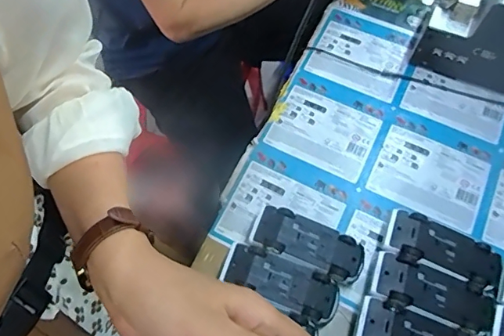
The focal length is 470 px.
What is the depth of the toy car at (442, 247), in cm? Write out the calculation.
Opposite edges: (388, 225), (501, 270)
Physical size ≈ 14.2 cm
Size in pixels = sqrt((501 - 388)^2 + (270 - 225)^2) = 122 px
Distance = focal length * physical size / size in pixels = 470 * 14.2 / 122 = 54.7 cm
